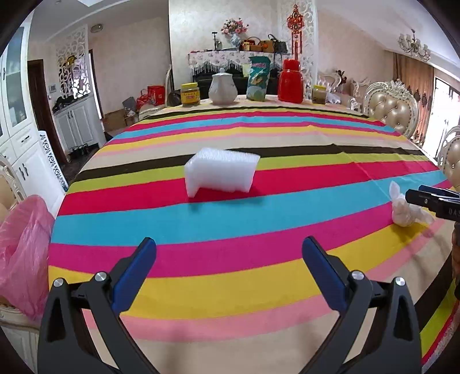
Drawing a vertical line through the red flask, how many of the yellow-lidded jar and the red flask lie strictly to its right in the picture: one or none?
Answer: None.
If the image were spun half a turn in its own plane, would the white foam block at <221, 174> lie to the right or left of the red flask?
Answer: Right.
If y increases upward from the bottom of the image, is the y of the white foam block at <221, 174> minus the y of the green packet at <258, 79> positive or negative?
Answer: Negative.
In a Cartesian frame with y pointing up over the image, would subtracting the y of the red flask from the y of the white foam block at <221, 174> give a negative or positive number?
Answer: Negative.
